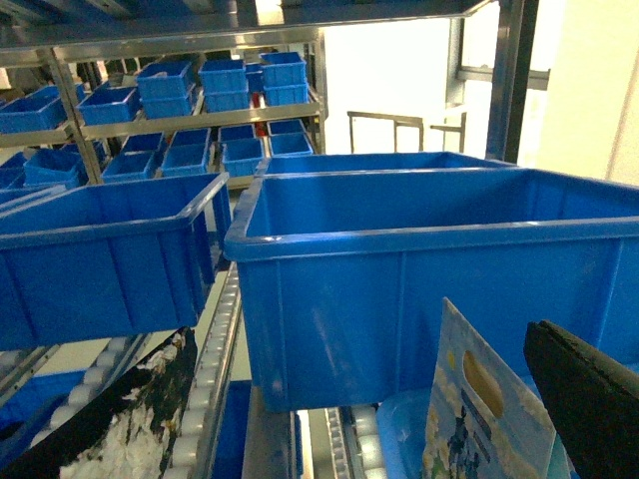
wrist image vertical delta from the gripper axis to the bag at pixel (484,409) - 0.116 metres down
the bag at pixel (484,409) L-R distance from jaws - 0.075 metres to the right
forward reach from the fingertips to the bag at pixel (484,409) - 0.067 metres
